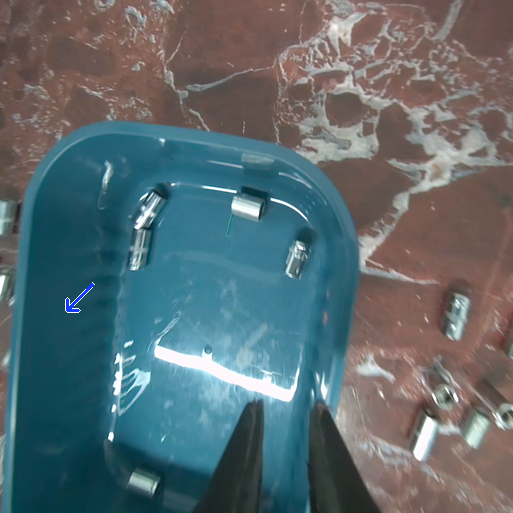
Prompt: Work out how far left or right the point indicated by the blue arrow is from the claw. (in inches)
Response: 5.1 left

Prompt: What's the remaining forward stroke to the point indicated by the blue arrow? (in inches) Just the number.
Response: 2.9

